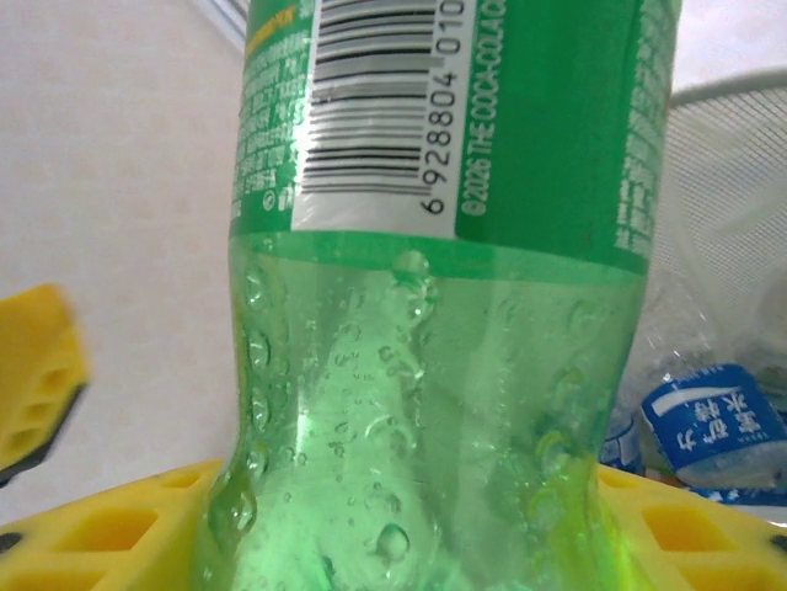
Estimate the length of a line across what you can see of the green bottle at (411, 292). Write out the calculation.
Physical span ≈ 6.3 cm
Edge pixels: (230, 274), (637, 315)
Span in the image = √((637 - 230)² + (315 - 274)²) = 409 px
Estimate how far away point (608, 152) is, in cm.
6.5
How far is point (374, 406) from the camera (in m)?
0.063
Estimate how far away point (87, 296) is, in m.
0.557
